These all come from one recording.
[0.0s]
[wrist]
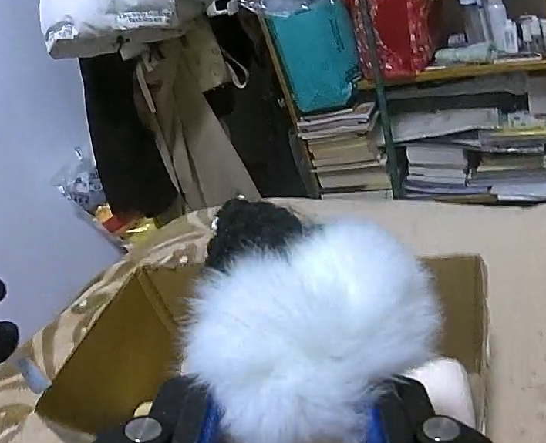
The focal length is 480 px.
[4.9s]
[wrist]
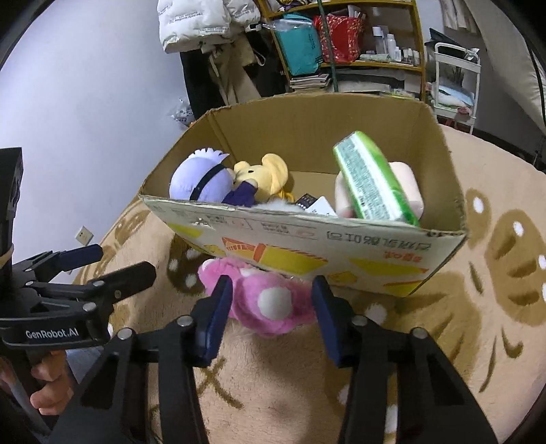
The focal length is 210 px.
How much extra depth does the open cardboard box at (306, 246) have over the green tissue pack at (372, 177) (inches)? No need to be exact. 1
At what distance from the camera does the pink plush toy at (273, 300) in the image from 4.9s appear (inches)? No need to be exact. 4
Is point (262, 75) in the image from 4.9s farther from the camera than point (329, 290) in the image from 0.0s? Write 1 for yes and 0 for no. 1
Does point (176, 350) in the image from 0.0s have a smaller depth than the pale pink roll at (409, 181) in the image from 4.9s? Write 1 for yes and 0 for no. 0
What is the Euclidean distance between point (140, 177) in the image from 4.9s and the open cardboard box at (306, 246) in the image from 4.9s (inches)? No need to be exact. 48
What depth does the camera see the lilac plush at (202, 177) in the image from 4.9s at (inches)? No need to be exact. 7
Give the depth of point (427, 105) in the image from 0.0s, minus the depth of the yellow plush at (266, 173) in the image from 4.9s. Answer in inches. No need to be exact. 33
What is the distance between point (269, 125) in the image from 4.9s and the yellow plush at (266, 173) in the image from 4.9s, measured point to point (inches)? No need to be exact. 2
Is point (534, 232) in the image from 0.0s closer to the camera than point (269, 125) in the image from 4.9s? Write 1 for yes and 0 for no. 0
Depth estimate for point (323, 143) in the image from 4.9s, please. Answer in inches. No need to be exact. 9
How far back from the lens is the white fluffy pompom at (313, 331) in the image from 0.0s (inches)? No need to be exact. 3
